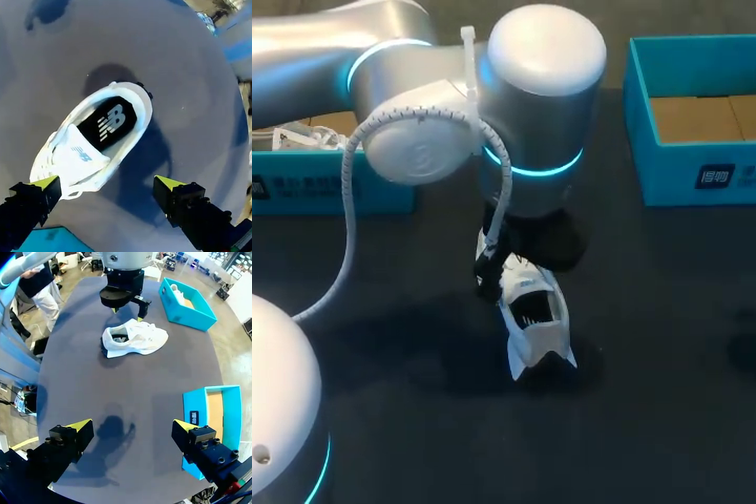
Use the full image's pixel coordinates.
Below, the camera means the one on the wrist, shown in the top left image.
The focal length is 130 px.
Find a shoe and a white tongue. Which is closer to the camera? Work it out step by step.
Shoe: at (93, 141), depth ≈ 20.2 cm
White tongue: at (73, 153), depth ≈ 15.8 cm
Compare the depths: 15.8 < 20.2
Answer: white tongue
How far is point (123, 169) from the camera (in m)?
0.254
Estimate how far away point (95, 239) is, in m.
0.292
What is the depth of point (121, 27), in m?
0.213
